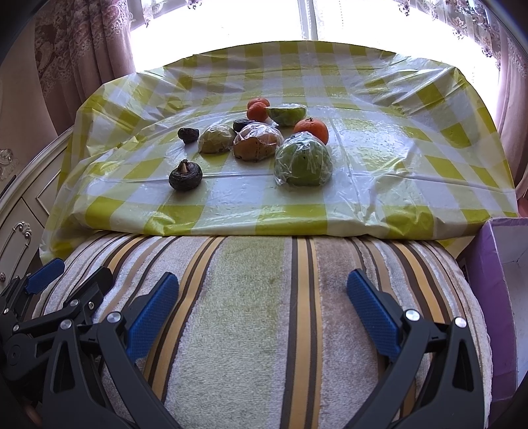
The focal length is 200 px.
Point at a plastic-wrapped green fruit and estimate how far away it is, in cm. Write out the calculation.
Location: (304, 160)
Edge pixels: (274, 158), (331, 158)
Span in pixels = 331 - 274 = 57 px
Real span ~ 5.7 cm
Depth = focal length * real span / span in pixels = 200 * 5.7 / 57 = 20.0 cm
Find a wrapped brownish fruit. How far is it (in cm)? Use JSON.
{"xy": [257, 141], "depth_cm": 22.6}
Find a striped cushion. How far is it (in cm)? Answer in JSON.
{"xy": [251, 330], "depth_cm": 9.6}
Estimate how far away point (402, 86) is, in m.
0.332
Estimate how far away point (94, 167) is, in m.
0.278
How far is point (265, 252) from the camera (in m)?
0.144
